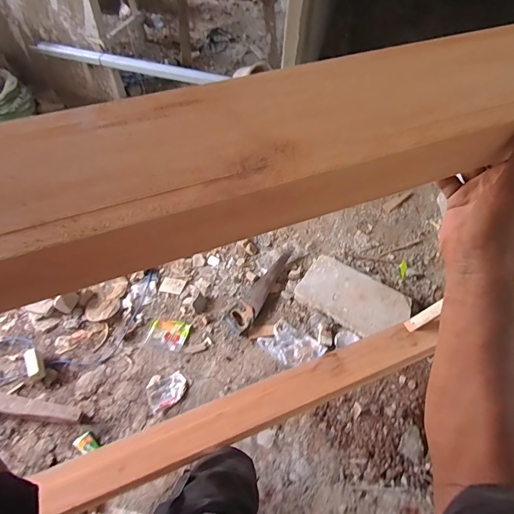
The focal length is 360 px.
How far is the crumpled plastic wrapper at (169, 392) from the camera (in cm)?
142.1
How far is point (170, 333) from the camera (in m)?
1.562
